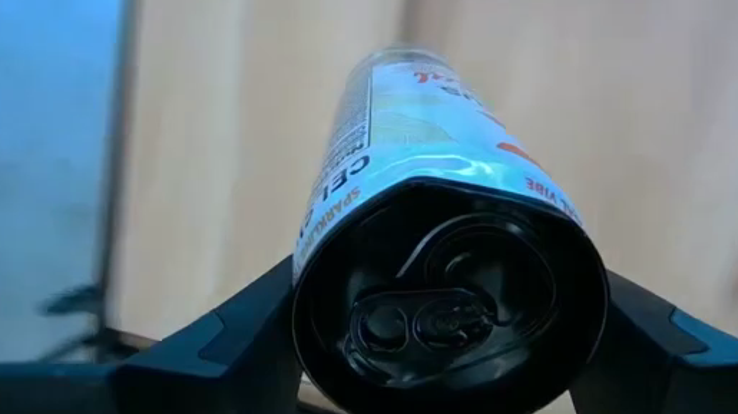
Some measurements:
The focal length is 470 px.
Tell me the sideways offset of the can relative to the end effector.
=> Right 0.3 centimeters.
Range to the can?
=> 8.0 centimeters.
